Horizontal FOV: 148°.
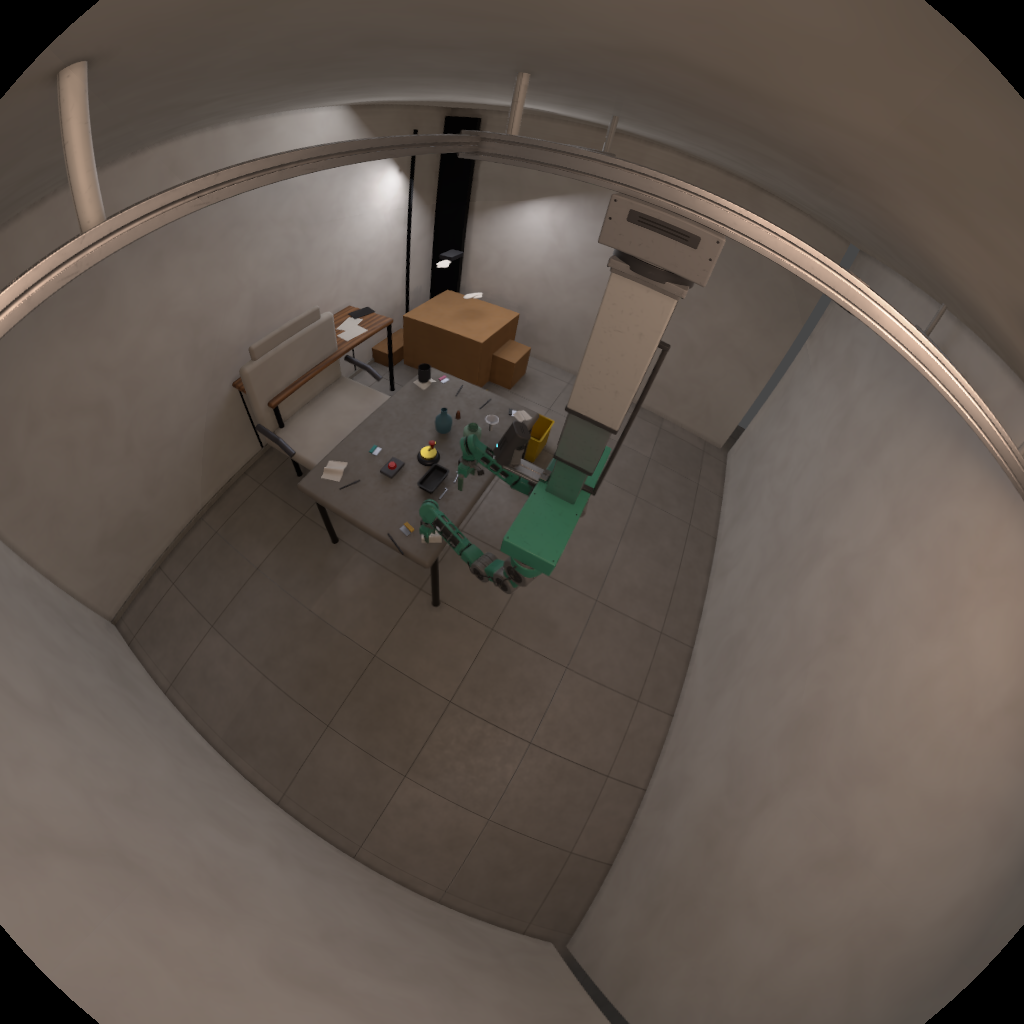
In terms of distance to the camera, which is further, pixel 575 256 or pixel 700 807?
pixel 575 256

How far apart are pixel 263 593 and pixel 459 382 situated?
2039 millimetres

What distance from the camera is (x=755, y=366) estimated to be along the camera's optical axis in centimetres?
312.5

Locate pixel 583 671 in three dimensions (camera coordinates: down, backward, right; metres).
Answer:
(1.046, -2.428, 0.469)

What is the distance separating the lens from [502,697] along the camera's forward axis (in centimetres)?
226.1

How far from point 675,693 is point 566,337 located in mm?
3526

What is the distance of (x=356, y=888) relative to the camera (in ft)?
3.890

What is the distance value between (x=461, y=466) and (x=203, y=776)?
2.107 meters

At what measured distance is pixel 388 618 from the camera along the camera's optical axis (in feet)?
7.964

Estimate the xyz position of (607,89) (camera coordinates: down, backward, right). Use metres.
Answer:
(-1.002, -0.532, 0.227)

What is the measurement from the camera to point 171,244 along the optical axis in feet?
4.215

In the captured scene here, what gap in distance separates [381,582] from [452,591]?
490 mm

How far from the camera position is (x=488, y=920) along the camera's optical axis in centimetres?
141.3

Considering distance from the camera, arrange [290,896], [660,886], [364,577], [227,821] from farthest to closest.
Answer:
[364,577]
[660,886]
[227,821]
[290,896]

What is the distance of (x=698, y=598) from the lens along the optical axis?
2.866 m

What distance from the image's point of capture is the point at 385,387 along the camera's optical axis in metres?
3.656

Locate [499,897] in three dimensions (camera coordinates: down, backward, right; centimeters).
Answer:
(222.8, -151.7, -7.2)

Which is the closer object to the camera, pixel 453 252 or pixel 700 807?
pixel 700 807

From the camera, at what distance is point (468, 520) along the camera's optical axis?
2.948 meters

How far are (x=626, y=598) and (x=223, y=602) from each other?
2926 mm

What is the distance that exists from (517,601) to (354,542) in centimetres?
123.2

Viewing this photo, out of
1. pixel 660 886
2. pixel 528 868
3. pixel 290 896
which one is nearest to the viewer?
pixel 290 896

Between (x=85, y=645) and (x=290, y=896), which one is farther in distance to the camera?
(x=85, y=645)
